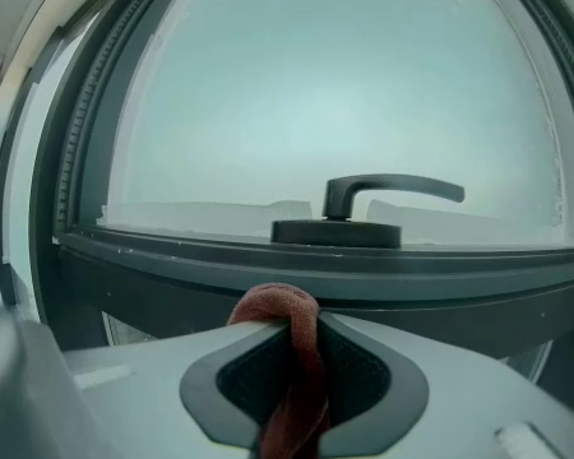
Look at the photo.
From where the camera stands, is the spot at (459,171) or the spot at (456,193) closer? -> The spot at (456,193)
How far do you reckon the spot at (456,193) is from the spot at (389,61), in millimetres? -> 191 millimetres
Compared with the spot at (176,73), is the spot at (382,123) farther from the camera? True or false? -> False
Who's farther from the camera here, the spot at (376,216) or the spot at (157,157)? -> The spot at (157,157)
